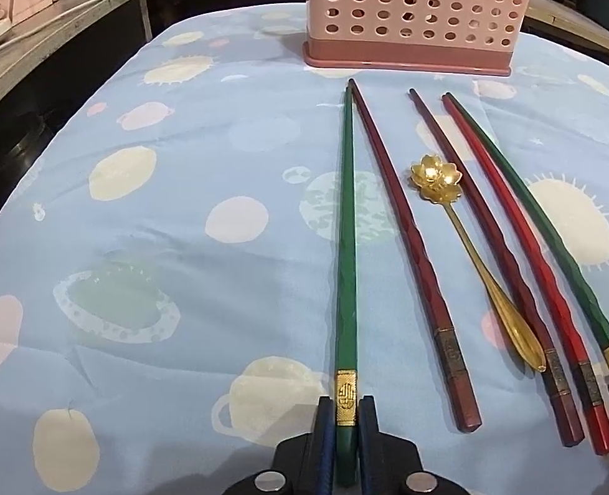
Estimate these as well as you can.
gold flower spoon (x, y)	(x=476, y=251)
